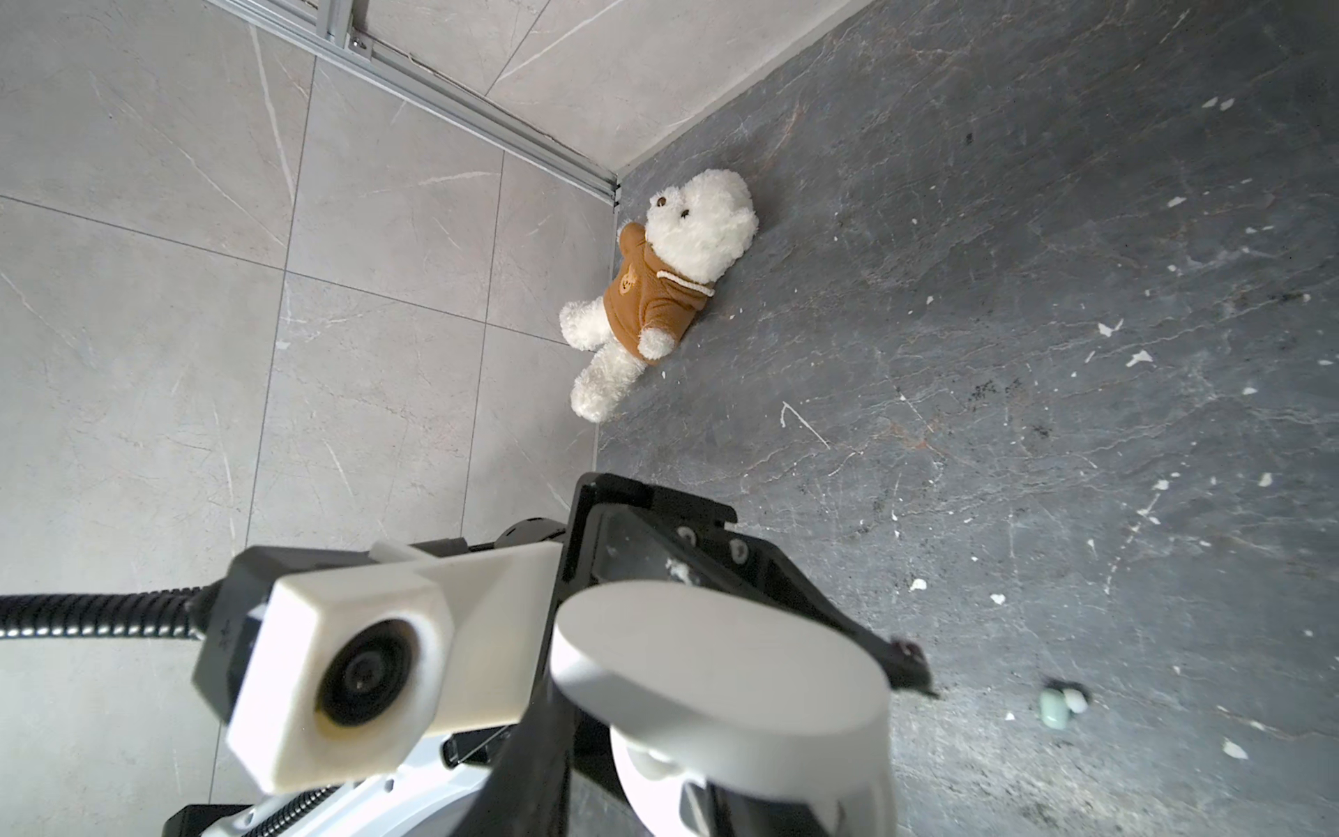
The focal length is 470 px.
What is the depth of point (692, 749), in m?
0.062
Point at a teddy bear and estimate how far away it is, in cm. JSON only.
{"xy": [694, 236], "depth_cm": 50.6}
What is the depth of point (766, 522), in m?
0.490
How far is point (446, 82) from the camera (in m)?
0.670
